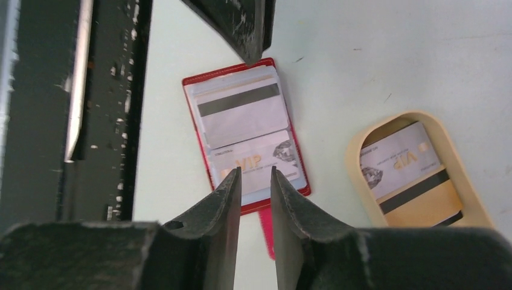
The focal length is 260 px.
Query: Which side edge, left or right, would the beige tray at column 475, row 219 leave the frame through if it took the shortest horizontal path out?
Options: left | right
Result: right
Query: Which half of the photo could you skip when looking for the part of the beige tray at column 475, row 219, left or right?
Options: right | left
Result: left
